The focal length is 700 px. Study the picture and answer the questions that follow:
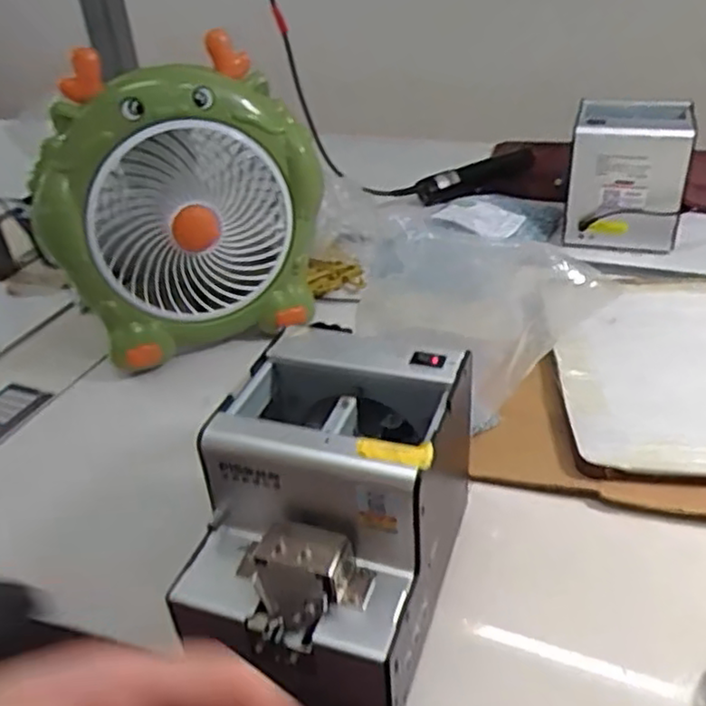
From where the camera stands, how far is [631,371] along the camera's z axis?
60.1cm

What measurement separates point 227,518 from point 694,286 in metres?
0.565

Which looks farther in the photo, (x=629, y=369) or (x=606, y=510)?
(x=629, y=369)

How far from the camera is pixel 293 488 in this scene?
0.375 meters

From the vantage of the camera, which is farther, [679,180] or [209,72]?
[679,180]

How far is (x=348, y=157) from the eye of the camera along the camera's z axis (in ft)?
3.617

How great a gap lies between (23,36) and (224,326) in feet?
1.379

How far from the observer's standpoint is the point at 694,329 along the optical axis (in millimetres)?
659

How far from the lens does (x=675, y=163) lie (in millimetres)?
752

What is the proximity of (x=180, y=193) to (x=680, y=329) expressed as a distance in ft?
1.560

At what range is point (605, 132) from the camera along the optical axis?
75.1 cm

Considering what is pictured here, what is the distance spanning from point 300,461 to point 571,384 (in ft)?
1.022

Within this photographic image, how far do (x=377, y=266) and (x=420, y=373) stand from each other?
44.4cm

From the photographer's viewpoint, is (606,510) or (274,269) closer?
(606,510)

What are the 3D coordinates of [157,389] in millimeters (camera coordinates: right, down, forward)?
(-181, 34, 653)

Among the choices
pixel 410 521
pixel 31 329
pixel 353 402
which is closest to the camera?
pixel 410 521

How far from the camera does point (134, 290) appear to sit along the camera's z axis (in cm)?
63.7

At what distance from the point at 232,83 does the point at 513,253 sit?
1.238 feet

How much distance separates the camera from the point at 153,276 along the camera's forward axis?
0.634m

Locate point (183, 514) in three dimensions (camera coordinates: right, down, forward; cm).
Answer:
(-13.7, 13.0, 56.7)

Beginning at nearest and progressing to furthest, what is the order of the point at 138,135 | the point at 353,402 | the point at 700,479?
1. the point at 353,402
2. the point at 700,479
3. the point at 138,135

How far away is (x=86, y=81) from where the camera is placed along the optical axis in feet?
1.825

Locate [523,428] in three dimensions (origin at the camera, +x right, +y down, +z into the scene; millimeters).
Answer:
(137, 61, 564)
